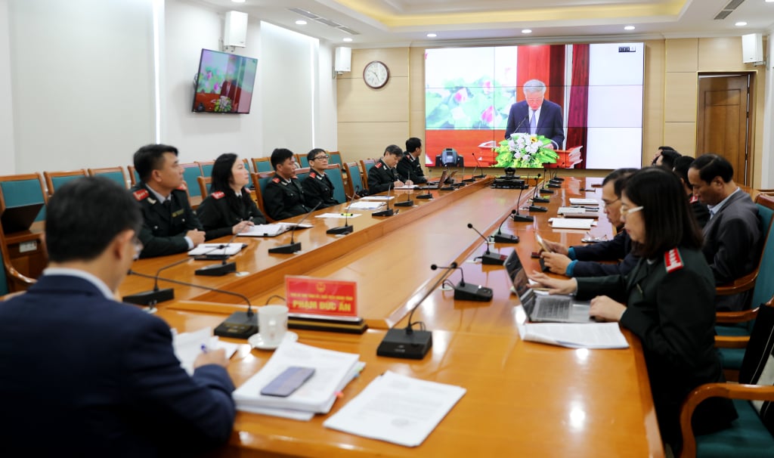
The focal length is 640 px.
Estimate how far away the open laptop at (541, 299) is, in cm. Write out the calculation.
Edges: (505, 260), (592, 321)
True size across the view ≈ 32.9 cm
Size in pixels = √((592 - 505)² + (321 - 260)²) = 106 px
Depth = focal length × true size / size in pixels = 640 × 32.9 / 106 = 198.6 cm
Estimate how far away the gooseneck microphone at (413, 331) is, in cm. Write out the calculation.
Edges: (458, 267), (376, 355)
True size across the view ≈ 29.9 cm
Size in pixels = √((458 - 376)² + (355 - 267)²) = 120 px
Depth = focal length × true size / size in pixels = 640 × 29.9 / 120 = 159.5 cm
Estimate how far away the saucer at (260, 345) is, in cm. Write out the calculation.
Edges: (247, 342), (298, 339)
True size across the view ≈ 12.8 cm
Size in pixels = √((298 - 247)² + (342 - 339)²) = 51 px
Depth = focal length × true size / size in pixels = 640 × 12.8 / 51 = 160.6 cm
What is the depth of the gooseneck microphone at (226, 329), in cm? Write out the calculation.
Edges: (129, 273), (257, 320)
True size across the view ≈ 36.8 cm
Size in pixels = √((257 - 129)² + (320 - 273)²) = 136 px
Depth = focal length × true size / size in pixels = 640 × 36.8 / 136 = 173.2 cm
